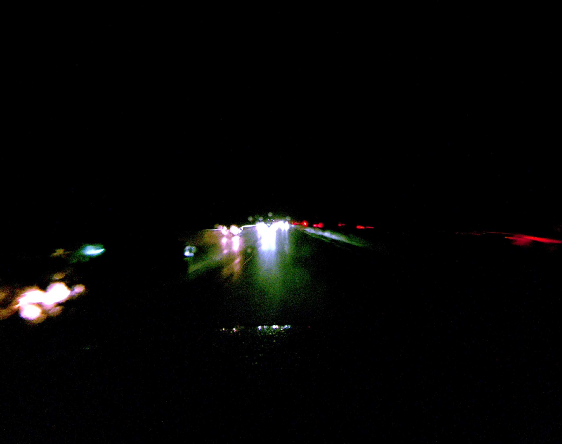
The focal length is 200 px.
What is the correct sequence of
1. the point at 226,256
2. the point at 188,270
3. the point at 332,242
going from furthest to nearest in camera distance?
the point at 332,242
the point at 226,256
the point at 188,270

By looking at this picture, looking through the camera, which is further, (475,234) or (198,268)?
(475,234)

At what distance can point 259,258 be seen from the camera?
9.06m

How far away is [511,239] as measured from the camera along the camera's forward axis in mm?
14027

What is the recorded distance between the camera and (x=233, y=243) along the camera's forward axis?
1665cm

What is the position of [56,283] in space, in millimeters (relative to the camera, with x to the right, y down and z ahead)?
(-3546, 934, 3108)

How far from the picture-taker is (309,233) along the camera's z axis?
2522cm

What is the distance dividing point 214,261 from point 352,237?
22.4 feet

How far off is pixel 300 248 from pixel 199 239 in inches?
571

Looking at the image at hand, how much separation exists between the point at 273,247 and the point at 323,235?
19.2 ft

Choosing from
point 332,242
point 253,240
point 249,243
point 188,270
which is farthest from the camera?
point 253,240

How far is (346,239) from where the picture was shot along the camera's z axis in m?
10.9

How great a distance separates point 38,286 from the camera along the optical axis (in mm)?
3022

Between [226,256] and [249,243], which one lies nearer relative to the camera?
[226,256]

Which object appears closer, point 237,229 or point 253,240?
point 253,240

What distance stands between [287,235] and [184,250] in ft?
56.8

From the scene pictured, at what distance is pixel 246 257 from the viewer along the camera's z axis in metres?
9.72

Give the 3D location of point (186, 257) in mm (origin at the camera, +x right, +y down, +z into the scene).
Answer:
(-2901, 999, 5961)

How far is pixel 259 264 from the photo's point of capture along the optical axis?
25.9 ft

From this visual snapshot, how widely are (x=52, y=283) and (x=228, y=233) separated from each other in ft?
80.7

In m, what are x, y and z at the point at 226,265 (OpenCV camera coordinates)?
(-2.26, 1.65, 7.98)

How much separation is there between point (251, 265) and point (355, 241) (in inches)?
206

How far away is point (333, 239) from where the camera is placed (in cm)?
1384
